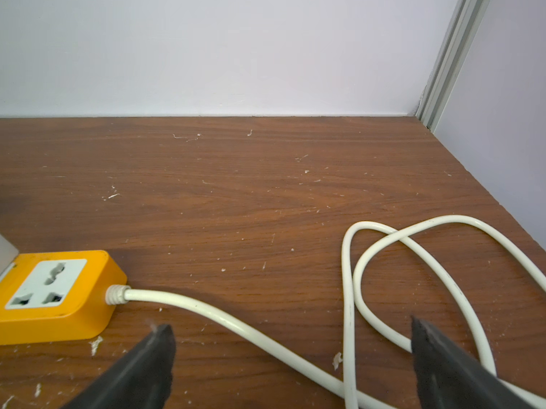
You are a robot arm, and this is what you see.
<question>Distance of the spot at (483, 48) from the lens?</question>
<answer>33.3 cm</answer>
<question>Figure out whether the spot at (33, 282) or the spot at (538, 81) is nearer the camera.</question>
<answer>the spot at (33, 282)</answer>
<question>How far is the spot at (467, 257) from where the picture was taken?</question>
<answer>21.6 cm</answer>
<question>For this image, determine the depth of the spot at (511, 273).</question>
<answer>20.3 cm</answer>
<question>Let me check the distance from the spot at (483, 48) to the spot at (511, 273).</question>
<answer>31.3 cm</answer>
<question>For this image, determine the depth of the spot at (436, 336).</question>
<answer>8.1 cm</answer>
